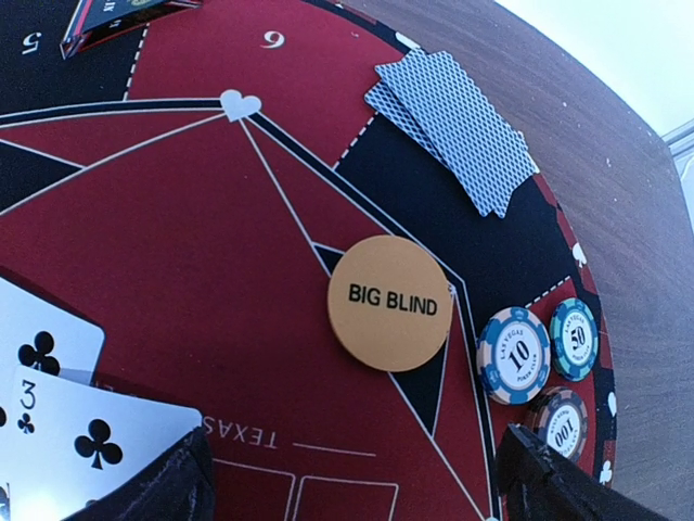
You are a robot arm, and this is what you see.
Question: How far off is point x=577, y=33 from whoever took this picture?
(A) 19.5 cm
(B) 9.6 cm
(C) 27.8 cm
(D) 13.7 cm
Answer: (C) 27.8 cm

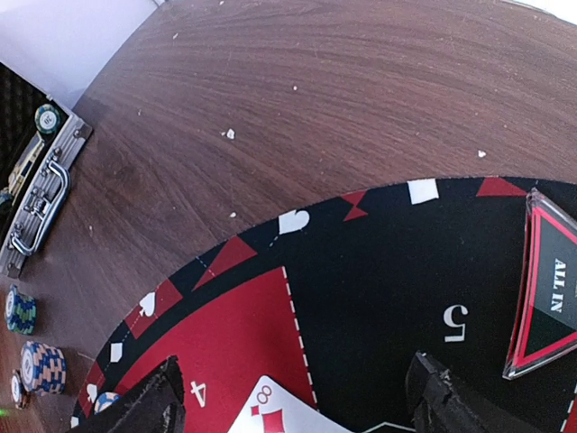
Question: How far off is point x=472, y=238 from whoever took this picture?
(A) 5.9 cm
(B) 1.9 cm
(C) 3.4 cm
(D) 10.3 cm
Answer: (D) 10.3 cm

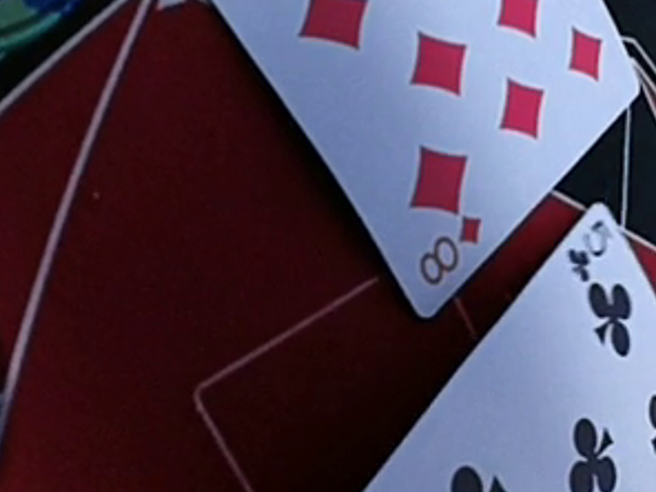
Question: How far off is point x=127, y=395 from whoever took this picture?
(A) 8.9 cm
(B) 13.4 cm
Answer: (A) 8.9 cm

